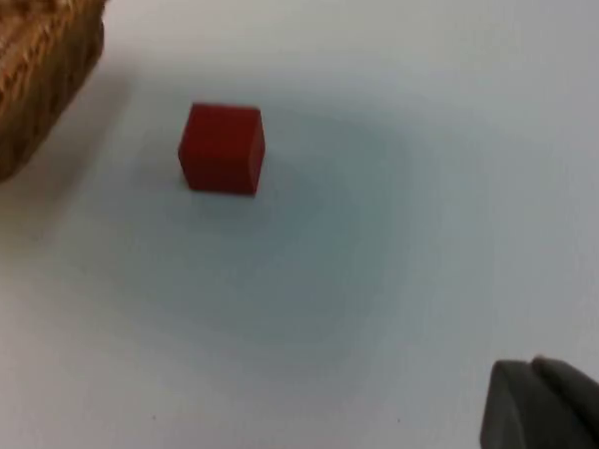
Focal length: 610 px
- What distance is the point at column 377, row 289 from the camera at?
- 40 centimeters
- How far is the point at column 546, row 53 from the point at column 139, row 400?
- 42 centimeters
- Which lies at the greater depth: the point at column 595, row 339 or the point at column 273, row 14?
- the point at column 273, row 14
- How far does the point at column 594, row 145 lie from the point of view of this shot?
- 46 centimeters
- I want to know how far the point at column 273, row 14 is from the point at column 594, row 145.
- 29 centimeters
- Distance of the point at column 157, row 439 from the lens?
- 35 centimeters
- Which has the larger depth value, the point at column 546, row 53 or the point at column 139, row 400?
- the point at column 546, row 53
